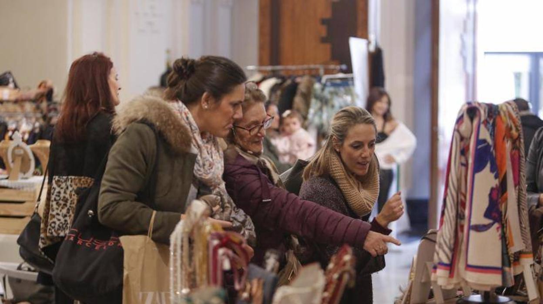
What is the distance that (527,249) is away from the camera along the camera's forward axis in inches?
114

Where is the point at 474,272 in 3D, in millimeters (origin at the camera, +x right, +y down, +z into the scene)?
(586, 347, 2674)

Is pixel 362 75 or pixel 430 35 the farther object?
pixel 430 35

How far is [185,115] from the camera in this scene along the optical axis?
10.3 ft

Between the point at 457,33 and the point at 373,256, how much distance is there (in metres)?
7.63

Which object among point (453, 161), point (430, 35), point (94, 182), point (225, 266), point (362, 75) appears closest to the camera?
point (225, 266)

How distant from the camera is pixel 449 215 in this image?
2.73 m

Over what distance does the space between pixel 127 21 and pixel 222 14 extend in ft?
7.50

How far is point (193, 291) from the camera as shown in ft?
7.44

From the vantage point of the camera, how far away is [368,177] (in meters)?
3.65

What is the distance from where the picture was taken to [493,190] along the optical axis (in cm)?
270

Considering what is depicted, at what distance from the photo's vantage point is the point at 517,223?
281 cm

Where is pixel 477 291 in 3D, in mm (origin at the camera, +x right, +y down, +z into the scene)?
(723, 488, 3246)

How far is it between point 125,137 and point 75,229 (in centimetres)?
41

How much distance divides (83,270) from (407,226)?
843cm

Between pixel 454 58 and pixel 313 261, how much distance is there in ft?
24.0

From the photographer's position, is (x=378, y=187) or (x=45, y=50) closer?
(x=378, y=187)

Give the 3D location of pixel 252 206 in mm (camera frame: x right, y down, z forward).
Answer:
(-70, 195, 3340)

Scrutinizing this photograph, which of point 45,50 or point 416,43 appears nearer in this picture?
point 45,50

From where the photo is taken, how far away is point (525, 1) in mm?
13375

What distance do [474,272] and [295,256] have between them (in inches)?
39.8

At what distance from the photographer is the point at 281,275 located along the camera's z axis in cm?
347

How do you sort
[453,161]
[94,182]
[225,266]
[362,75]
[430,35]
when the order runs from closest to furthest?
[225,266] < [453,161] < [94,182] < [362,75] < [430,35]
